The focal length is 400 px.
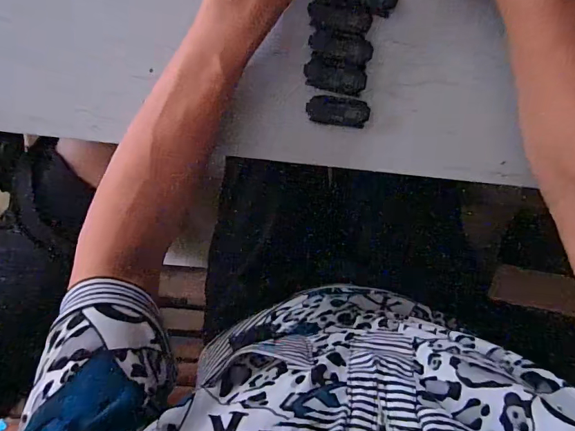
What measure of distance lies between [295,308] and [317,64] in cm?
24.9

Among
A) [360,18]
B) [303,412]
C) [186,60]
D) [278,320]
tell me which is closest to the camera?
[303,412]

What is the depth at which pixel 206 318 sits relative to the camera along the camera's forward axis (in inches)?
19.81

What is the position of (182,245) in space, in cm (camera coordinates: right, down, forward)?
(-12.4, 3.5, 47.8)

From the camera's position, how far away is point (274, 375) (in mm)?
262

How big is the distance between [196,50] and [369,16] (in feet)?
0.463

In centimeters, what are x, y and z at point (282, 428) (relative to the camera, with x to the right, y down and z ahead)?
(-0.3, 11.8, 22.5)

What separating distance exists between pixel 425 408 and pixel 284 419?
0.268 feet

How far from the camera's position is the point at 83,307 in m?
0.252

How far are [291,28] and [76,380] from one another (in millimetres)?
289

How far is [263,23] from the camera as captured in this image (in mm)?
289

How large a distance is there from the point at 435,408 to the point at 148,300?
19.3 centimetres

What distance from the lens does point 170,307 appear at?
0.479 metres

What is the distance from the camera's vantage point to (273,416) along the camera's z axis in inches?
9.11

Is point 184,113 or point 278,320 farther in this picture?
point 278,320

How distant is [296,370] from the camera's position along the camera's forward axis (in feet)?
0.857

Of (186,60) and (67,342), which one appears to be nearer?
(67,342)

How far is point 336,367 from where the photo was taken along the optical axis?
266 mm

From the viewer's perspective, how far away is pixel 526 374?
0.273 m

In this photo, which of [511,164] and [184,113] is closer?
[184,113]

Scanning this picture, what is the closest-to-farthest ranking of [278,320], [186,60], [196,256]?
[186,60] < [278,320] < [196,256]

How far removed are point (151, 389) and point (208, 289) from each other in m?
0.258

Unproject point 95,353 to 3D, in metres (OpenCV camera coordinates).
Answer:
(-0.110, 0.079, 0.231)
